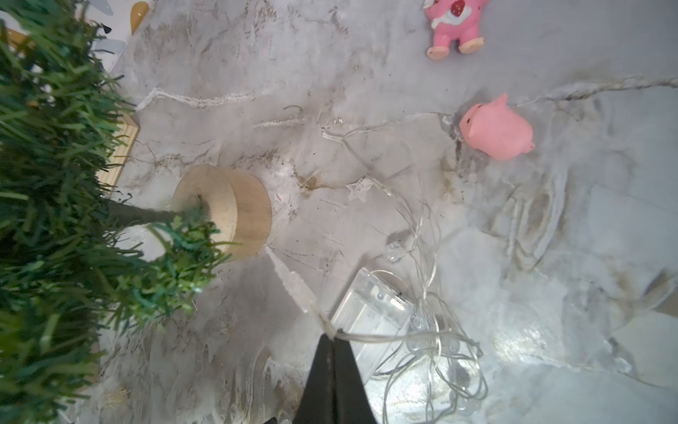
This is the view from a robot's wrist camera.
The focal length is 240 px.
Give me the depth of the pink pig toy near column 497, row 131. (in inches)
6.3 inches
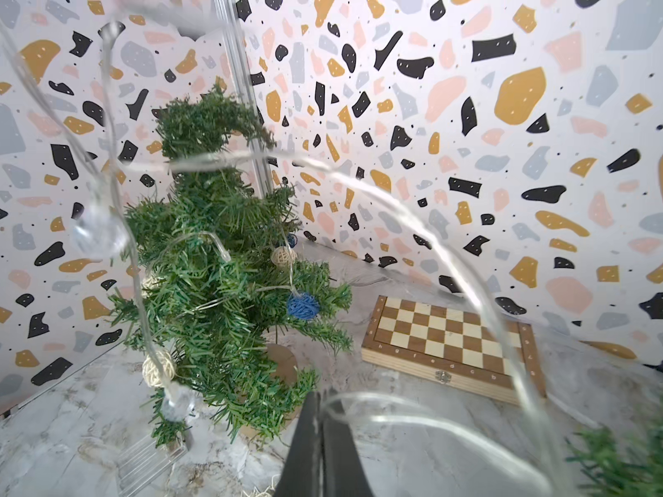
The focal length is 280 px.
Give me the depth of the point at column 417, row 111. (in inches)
18.7 inches
